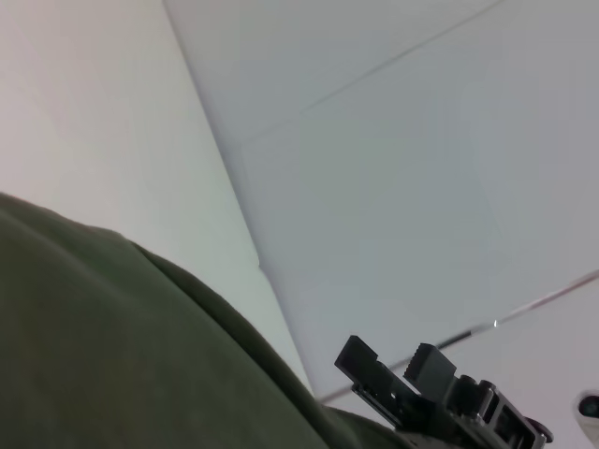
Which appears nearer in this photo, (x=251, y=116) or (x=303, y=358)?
(x=303, y=358)

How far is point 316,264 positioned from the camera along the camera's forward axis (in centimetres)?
75.6

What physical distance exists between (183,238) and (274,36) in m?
0.49

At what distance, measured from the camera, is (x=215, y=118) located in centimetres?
88.0

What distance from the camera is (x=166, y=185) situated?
1.778 ft

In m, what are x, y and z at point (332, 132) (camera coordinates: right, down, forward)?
(0.056, -0.137, 0.809)

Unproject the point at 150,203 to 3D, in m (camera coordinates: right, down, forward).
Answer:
(-0.120, -0.021, 0.479)

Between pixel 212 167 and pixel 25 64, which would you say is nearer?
pixel 25 64

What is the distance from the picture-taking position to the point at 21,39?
39.6 centimetres

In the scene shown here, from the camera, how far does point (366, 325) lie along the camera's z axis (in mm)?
710

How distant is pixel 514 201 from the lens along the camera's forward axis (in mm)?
694

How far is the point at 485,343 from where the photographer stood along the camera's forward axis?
0.66 meters

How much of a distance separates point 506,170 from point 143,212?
46.4 cm

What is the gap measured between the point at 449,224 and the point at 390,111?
184 mm

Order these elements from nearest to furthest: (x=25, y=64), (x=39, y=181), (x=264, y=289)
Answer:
1. (x=39, y=181)
2. (x=25, y=64)
3. (x=264, y=289)

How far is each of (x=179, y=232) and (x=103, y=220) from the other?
0.14 metres

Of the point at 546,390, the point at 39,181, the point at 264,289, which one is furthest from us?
the point at 264,289

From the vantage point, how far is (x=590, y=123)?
0.69 meters

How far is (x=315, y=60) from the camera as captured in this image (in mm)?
852

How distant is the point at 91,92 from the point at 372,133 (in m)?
0.42

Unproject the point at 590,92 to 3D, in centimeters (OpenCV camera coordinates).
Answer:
(36.5, -16.8, 70.8)

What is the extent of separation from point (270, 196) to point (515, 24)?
1.319 feet

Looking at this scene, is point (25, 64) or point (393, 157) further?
point (393, 157)
